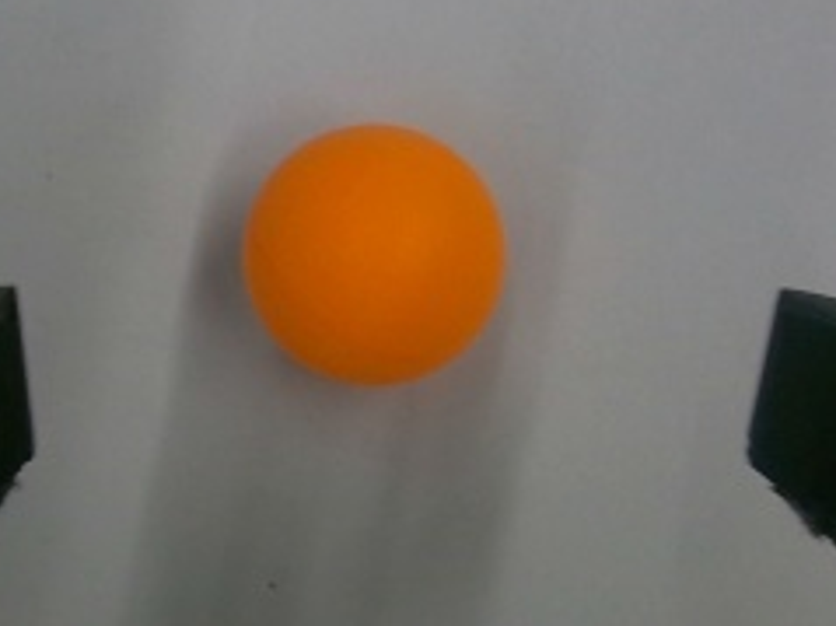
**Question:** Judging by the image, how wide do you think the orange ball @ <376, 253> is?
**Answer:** Approximately 4.0 centimetres.

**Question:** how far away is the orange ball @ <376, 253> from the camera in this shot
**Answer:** 10.8 centimetres or so.

